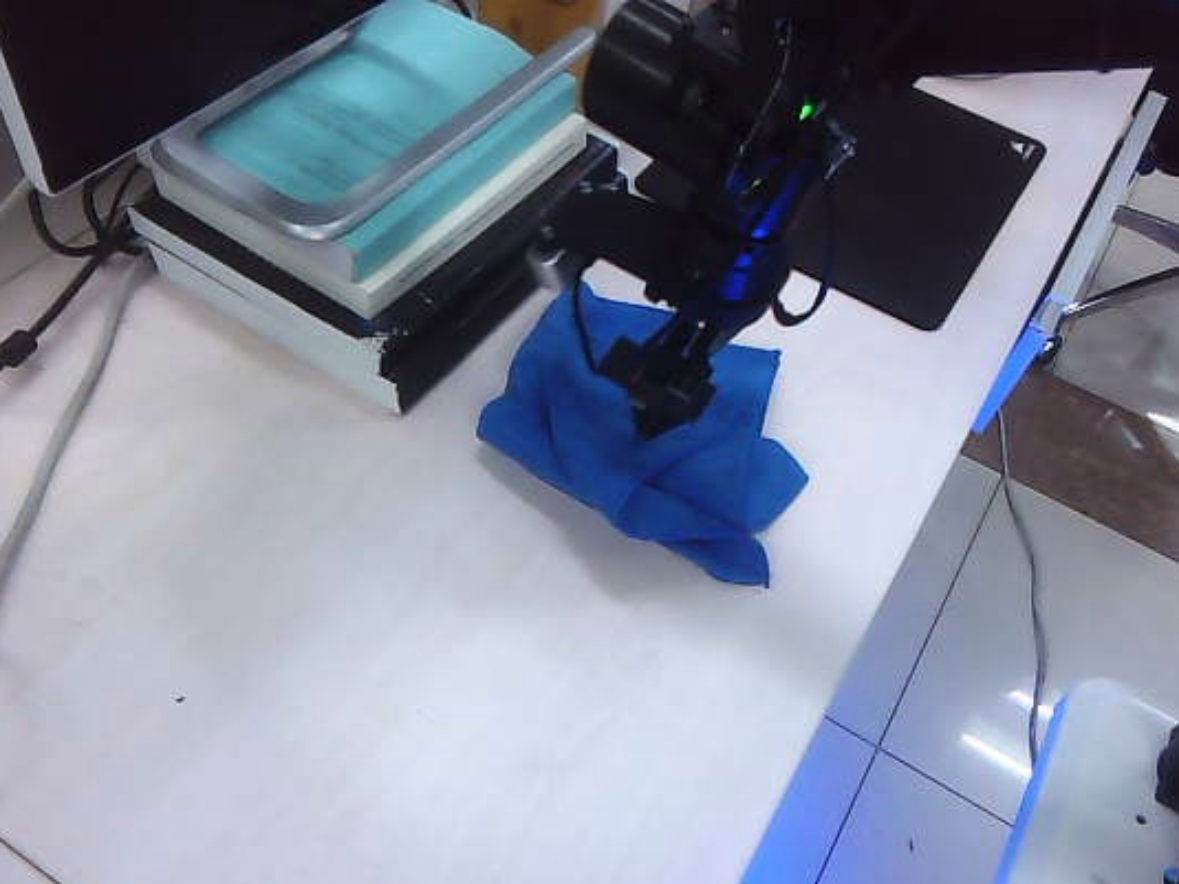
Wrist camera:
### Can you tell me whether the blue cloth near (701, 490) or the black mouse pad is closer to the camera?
It's the blue cloth.

